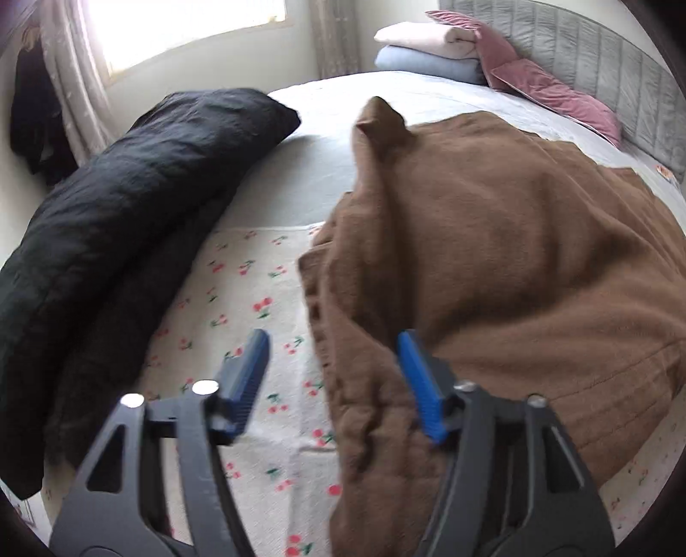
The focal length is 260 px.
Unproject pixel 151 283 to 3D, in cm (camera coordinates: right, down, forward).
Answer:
(-12.7, 0.9, 15.4)

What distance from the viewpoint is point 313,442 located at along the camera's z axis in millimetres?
107

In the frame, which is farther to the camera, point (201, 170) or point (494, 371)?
point (201, 170)

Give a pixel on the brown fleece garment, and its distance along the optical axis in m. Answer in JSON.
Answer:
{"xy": [493, 266], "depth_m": 0.119}

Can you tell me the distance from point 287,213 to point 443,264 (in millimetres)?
160

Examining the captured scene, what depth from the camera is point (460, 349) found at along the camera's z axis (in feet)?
0.369

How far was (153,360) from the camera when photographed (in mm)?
139

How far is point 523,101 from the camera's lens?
70.0cm

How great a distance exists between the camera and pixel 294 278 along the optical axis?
183 mm

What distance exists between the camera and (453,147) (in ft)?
0.607

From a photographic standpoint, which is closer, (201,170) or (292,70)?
(201,170)

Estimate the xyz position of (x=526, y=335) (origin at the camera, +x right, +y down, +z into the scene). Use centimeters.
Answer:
(9.6, 3.2, 10.3)

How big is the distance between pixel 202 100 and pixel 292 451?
0.430 meters

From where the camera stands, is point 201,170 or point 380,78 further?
point 380,78

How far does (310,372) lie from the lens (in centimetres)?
13.5

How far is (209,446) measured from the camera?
45 millimetres

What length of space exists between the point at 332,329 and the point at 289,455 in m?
0.068

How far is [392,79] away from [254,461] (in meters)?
1.191
